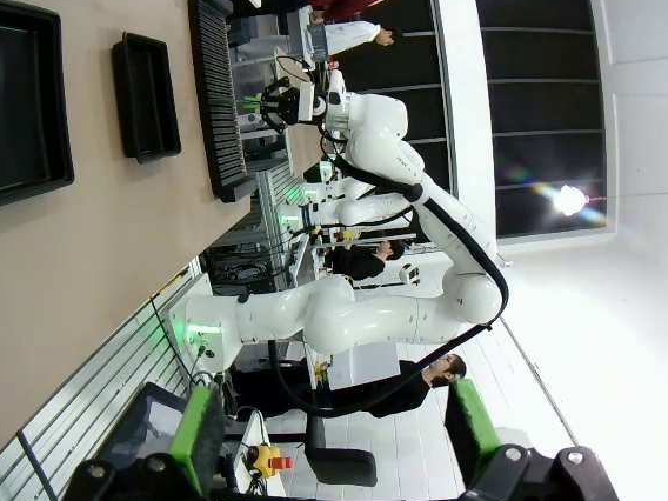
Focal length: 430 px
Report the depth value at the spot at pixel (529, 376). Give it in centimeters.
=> 301.8 centimeters
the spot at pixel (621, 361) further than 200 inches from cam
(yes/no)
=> no
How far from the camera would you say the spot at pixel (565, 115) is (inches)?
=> 182.9 inches
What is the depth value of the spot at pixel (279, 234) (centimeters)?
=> 194.8 centimeters
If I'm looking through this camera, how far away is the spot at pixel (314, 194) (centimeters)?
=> 252.7 centimeters
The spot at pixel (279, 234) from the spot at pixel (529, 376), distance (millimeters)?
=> 2354 millimeters
